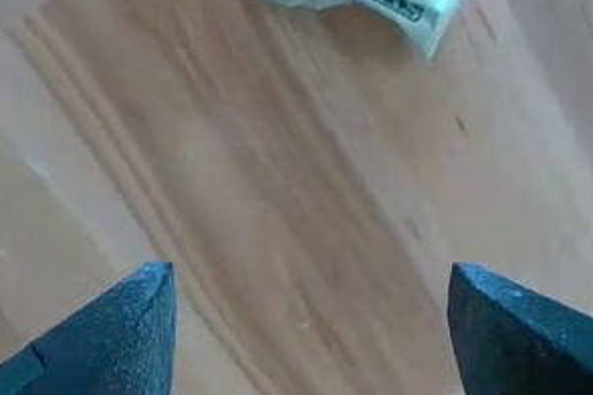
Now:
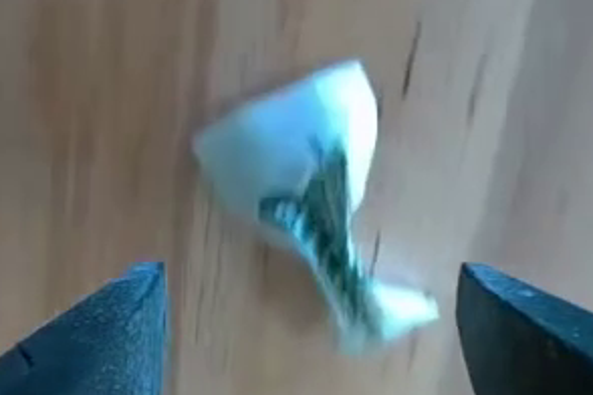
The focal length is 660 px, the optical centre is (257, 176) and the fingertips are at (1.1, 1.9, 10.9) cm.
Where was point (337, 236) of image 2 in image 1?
out of view
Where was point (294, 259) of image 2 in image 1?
[344, 3]
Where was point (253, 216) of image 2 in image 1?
out of view
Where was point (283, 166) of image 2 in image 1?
out of view
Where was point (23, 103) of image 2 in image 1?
[129, 32]
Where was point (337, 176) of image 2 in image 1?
out of view
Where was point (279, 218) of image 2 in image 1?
out of view
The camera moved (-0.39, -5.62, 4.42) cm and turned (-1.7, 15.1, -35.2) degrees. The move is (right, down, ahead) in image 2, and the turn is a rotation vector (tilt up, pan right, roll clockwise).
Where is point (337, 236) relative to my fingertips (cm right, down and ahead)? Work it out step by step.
Match in image 1: out of view, so can't triangulate
Estimated depth ≈ 12.1 cm
Right of the camera = (x − centre x) × depth ÷ focal length = (337 − 257) × 12.1 ÷ 660 = 1.5 cm
Down from the camera = (y − centre y) × depth ÷ focal length = (236 − 176) × 12.1 ÷ 660 = 1.1 cm
Offset = (right, down, depth) − fingertips = (1.5, 1.1, 12.1) − (1.1, 1.9, 10.9) = (0.4, -0.8, 1.2) cm
If I closed now, would that point be between the fingertips? maybe
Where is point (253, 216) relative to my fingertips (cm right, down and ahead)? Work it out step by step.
Match in image 1: out of view, so can't triangulate
Estimated depth ≈ 12.4 cm
Right of the camera = (x − centre x) × depth ÷ focal length = (253 − 257) × 12.4 ÷ 660 = -0.1 cm
Down from the camera = (y − centre y) × depth ÷ focal length = (216 − 176) × 12.4 ÷ 660 = 0.8 cm
Offset = (right, down, depth) − fingertips = (-0.1, 0.8, 12.4) − (1.1, 1.9, 10.9) = (-1.2, -1.1, 1.5) cm
If I closed now, would that point be between the fingertips? no
